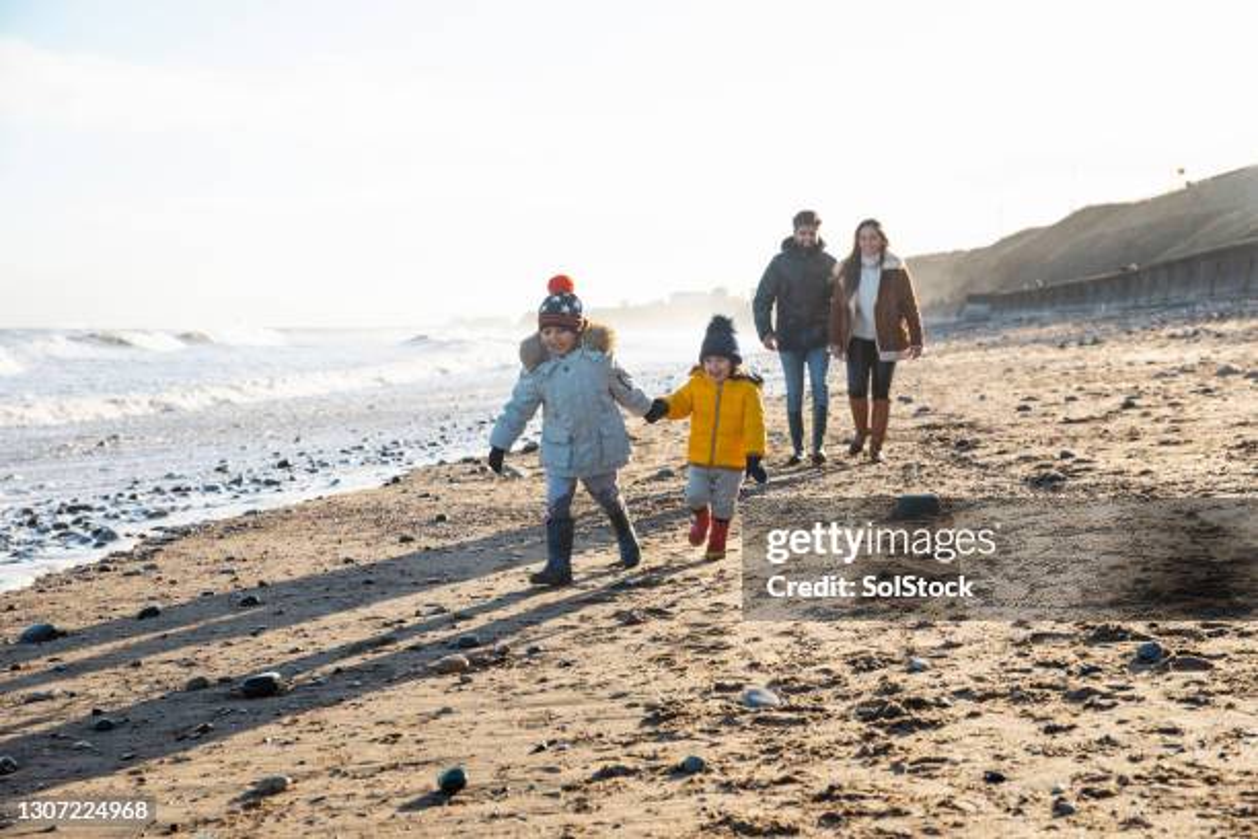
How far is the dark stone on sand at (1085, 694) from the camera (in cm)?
404.1
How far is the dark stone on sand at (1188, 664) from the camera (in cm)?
423.8
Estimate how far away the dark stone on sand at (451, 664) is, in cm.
518.8
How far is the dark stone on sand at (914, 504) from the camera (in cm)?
762.9
